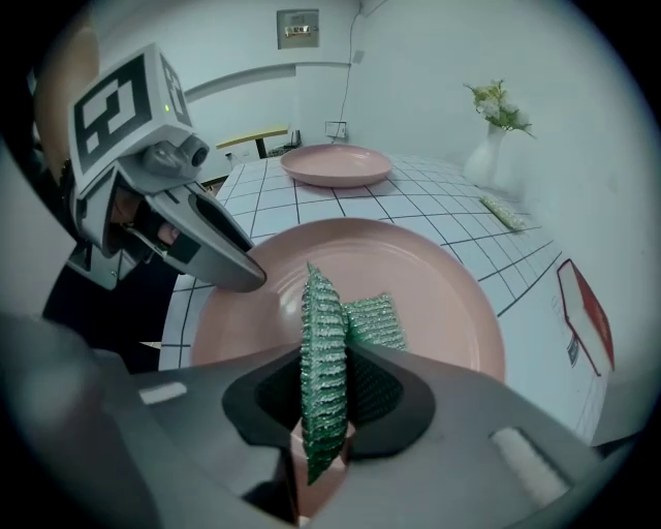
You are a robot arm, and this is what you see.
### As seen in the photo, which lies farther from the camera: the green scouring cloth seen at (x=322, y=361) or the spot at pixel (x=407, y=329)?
The spot at pixel (x=407, y=329).

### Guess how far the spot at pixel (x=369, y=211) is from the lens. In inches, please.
9.1 inches.

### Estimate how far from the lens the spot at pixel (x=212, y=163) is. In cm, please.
172.6 centimeters.

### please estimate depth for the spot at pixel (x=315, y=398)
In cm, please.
4.5 centimeters.

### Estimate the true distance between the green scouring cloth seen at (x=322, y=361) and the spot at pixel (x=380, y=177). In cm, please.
29.7 centimeters.

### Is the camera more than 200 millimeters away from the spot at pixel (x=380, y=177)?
Yep.

